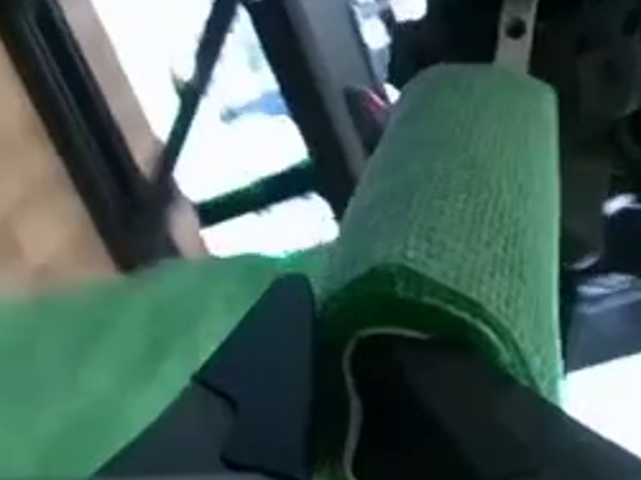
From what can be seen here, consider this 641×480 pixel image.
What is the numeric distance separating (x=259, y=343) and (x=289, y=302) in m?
0.01

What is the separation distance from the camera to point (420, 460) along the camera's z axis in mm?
73

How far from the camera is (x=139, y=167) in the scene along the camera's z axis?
0.62 m

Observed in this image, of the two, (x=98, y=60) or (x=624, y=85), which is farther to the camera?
(x=98, y=60)

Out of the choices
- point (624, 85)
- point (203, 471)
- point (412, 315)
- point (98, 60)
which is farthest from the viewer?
point (98, 60)

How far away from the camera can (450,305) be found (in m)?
0.09

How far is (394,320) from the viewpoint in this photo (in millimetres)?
90

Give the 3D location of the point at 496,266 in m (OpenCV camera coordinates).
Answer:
(0.019, 0.003, 0.095)

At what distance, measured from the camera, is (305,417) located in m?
0.07

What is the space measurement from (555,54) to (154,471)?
0.21 metres

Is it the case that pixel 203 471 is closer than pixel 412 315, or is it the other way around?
pixel 203 471

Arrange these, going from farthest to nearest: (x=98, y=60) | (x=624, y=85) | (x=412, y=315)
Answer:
(x=98, y=60) → (x=624, y=85) → (x=412, y=315)

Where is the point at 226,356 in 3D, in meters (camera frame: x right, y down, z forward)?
(-0.009, 0.011, 0.081)

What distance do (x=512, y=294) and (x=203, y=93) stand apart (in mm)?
489

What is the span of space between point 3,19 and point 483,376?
21.06 inches

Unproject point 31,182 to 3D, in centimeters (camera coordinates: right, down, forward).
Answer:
(-18.5, -3.7, 51.5)

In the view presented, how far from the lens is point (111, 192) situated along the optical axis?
0.59 metres

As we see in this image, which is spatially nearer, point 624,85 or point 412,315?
point 412,315

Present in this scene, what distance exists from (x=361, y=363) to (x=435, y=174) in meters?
0.03

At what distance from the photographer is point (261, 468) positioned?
6.2 centimetres

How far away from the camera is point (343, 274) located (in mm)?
96

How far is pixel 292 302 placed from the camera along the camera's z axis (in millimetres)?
97

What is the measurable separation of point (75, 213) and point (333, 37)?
535 millimetres
